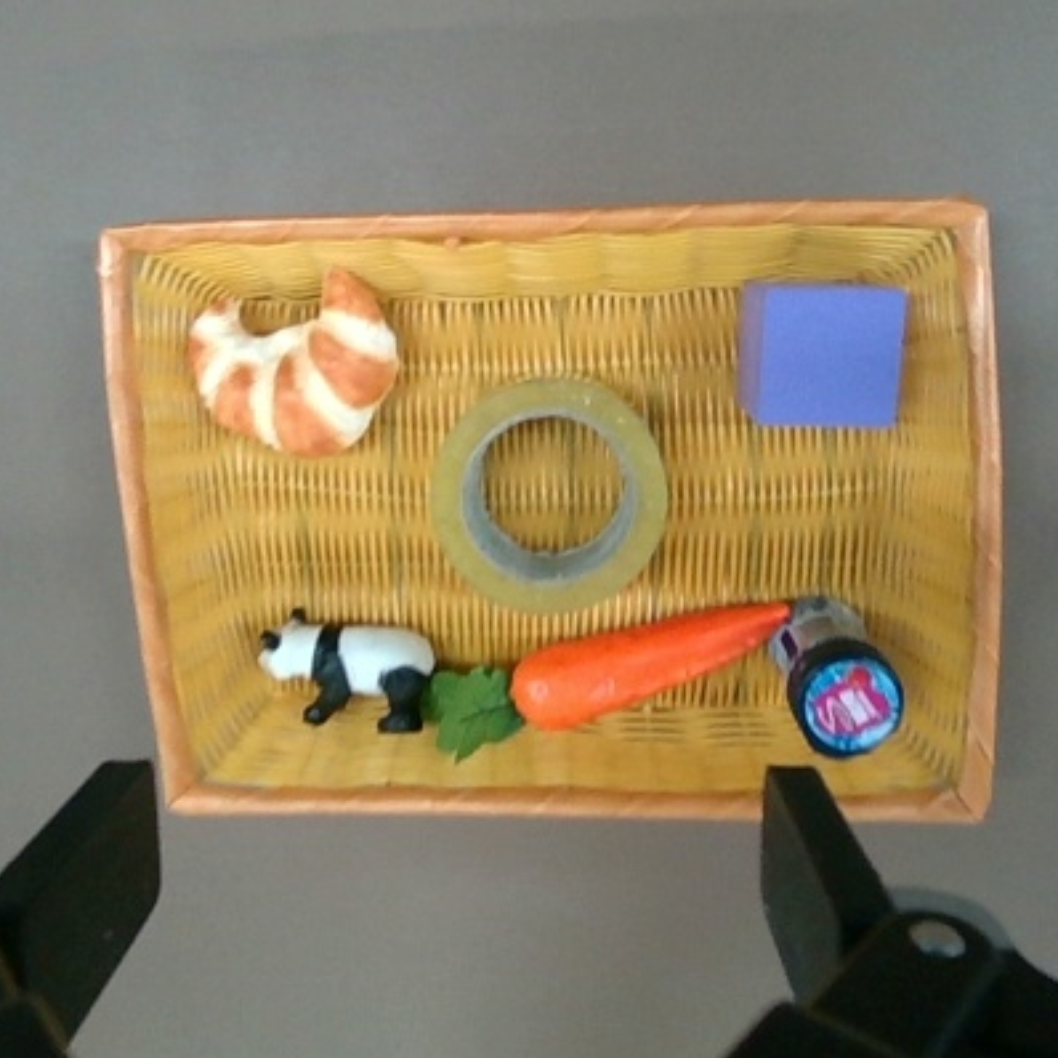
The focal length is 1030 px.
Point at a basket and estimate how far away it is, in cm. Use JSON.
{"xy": [618, 299], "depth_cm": 51.7}
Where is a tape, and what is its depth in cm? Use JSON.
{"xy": [525, 578], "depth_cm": 49.4}
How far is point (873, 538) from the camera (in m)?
0.520
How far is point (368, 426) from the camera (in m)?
0.535
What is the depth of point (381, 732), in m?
0.525
